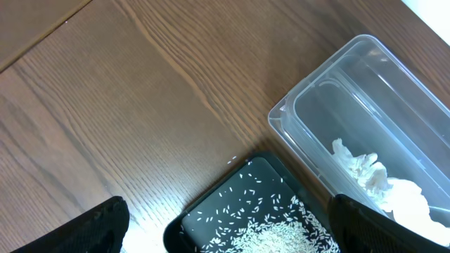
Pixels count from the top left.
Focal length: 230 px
Q: Robot self-check: advance 80 mm in gripper direction; still short of the white tissue located at (394, 192)? Yes or no?
A: Yes.
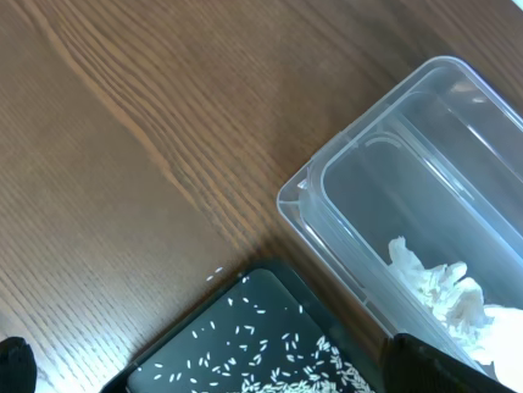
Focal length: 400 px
Q: Robot self-check: advance 80 mm in gripper direction; still short of the white tissue located at (496, 331)? Yes or no?
A: Yes.
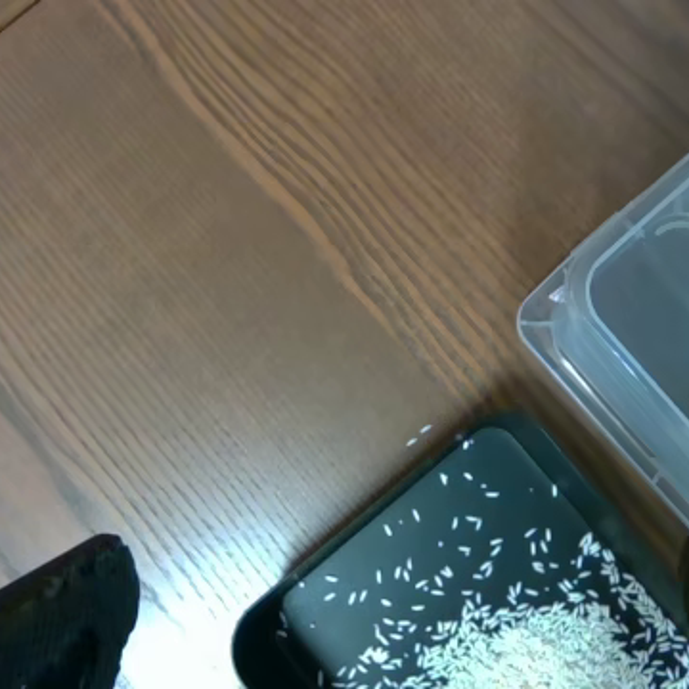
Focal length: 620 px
Q: Robot self-check: advance 400 mm in gripper direction; still short of the black tray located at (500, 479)? Yes or no?
A: No.
